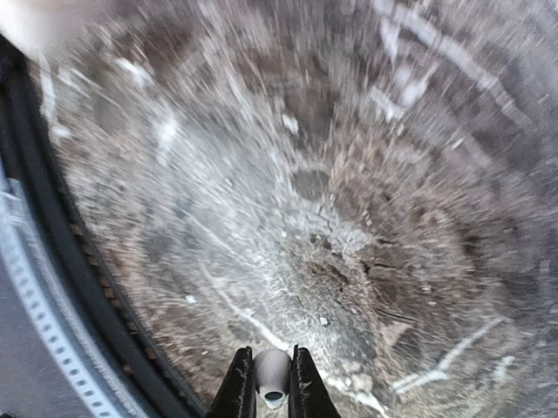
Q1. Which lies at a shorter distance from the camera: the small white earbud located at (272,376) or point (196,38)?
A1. The small white earbud located at (272,376)

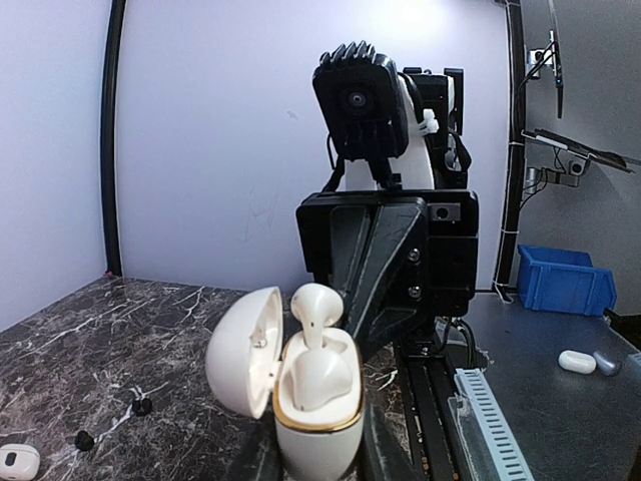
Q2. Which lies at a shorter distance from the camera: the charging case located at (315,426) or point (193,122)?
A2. The charging case located at (315,426)

